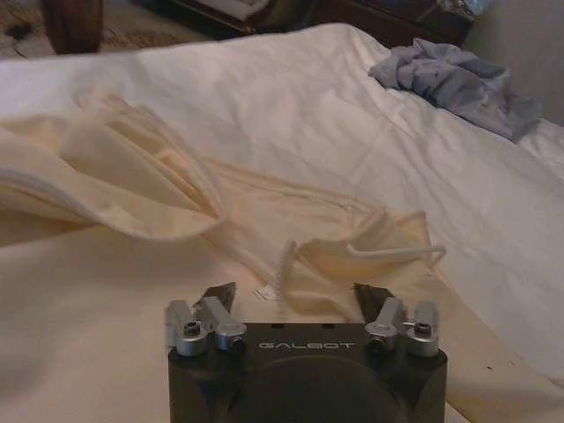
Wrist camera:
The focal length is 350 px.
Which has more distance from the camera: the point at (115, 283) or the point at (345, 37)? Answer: The point at (345, 37)
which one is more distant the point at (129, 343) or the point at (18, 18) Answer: The point at (18, 18)
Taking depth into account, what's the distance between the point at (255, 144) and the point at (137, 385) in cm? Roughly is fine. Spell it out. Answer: Thirty-one centimetres
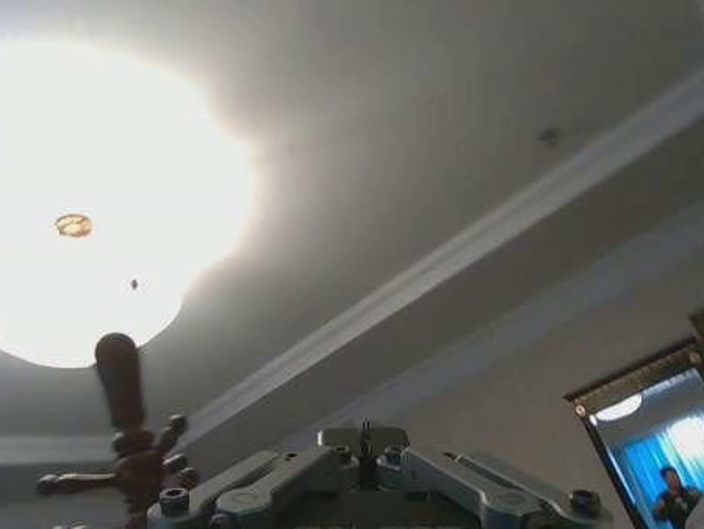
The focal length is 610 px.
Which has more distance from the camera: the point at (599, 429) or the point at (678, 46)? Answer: The point at (599, 429)
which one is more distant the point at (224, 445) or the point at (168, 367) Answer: The point at (224, 445)
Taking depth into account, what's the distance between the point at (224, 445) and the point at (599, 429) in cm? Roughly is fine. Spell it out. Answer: Two hundred fifty-four centimetres
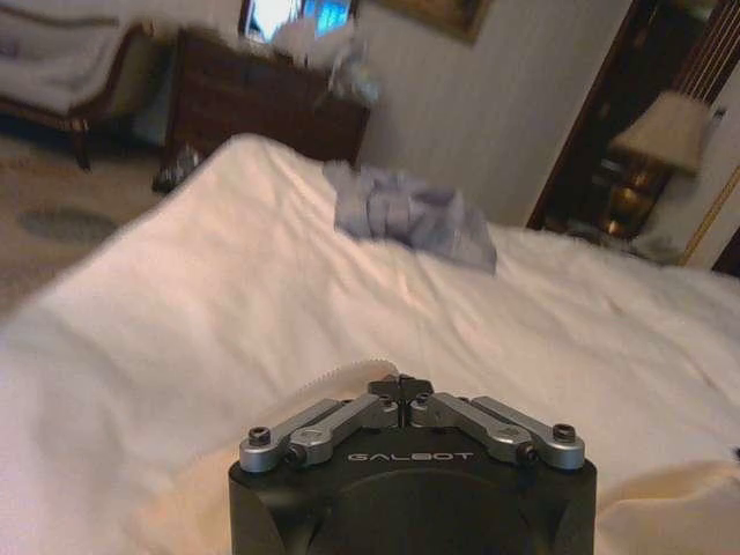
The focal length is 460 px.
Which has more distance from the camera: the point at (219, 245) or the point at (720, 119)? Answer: The point at (720, 119)
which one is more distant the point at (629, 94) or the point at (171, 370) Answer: The point at (629, 94)
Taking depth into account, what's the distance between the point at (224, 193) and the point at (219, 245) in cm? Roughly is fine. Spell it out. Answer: Thirty centimetres
